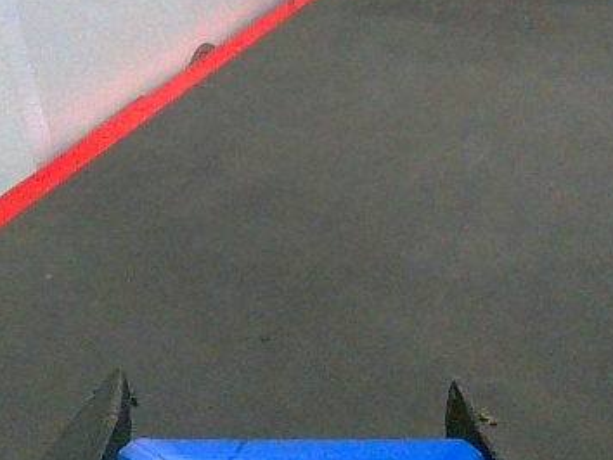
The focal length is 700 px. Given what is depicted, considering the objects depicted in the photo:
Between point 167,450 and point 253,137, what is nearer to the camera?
point 167,450

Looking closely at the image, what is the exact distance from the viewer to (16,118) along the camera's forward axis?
66.9cm

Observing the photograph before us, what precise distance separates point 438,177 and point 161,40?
411 mm

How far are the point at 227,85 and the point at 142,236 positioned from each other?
31.2 cm

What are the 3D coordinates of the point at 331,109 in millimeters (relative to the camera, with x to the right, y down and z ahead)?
(26, -129, 744)

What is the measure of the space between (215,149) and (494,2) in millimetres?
551

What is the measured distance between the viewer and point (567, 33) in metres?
0.906

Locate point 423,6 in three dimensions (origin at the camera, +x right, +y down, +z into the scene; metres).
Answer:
(0.167, -0.326, 1.024)

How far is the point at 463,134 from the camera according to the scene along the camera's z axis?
686 millimetres

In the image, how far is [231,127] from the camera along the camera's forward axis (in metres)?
0.722

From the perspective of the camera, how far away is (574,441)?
379mm

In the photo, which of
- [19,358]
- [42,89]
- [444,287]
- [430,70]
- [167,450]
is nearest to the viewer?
[167,450]

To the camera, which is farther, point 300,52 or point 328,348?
point 300,52

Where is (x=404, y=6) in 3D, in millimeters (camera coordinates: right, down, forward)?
(141, -328, 1028)

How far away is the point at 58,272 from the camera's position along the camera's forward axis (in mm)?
518

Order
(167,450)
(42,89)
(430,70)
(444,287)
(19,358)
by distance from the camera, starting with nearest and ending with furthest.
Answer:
(167,450)
(19,358)
(444,287)
(42,89)
(430,70)

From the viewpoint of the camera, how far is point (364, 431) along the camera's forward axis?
1.269 feet

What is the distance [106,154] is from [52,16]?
5.79 inches

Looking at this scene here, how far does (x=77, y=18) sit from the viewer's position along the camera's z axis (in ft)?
2.286

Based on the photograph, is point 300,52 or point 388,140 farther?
point 300,52

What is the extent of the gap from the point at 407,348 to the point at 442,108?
366 mm

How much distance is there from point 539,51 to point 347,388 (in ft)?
1.968

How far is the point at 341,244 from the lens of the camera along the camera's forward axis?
0.538 metres
